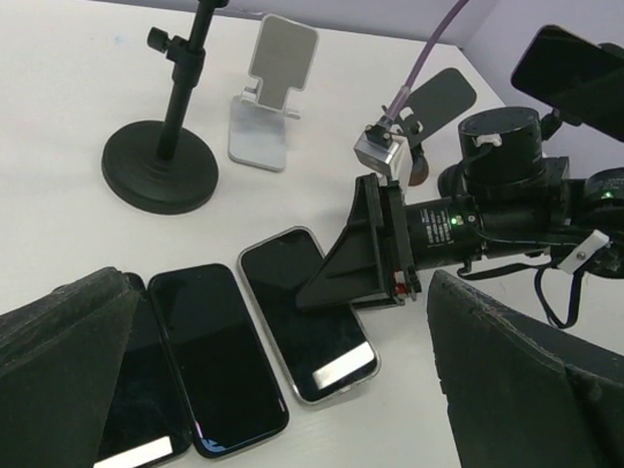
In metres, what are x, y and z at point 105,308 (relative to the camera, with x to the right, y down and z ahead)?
(-0.053, 0.019, 0.126)

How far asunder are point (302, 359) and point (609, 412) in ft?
1.23

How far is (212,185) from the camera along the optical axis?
0.49 m

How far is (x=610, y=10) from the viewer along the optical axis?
779 millimetres

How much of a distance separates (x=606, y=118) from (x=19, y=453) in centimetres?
58.8

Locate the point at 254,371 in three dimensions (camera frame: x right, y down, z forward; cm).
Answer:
(-4.6, 10.9, 39.8)

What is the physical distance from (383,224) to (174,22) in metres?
0.43

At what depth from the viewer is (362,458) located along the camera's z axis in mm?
405

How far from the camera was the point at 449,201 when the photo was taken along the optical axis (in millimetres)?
405

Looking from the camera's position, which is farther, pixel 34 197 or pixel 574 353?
pixel 34 197

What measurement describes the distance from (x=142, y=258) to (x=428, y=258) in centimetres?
24.0

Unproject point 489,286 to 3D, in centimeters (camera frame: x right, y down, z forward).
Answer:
(20.6, 6.1, 59.1)

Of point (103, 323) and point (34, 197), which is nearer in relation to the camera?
point (103, 323)

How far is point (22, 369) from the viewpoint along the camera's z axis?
89 millimetres

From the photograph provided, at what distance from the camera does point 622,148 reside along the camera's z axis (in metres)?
0.79

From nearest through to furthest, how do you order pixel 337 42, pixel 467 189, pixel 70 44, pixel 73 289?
pixel 73 289
pixel 467 189
pixel 70 44
pixel 337 42

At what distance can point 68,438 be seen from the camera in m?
0.11

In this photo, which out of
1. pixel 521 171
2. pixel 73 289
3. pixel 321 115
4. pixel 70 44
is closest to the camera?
pixel 73 289

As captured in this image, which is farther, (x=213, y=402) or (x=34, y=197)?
(x=34, y=197)

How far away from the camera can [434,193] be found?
0.66m

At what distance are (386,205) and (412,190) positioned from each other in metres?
0.24

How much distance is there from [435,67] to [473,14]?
15.7 cm

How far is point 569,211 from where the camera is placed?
36.0cm
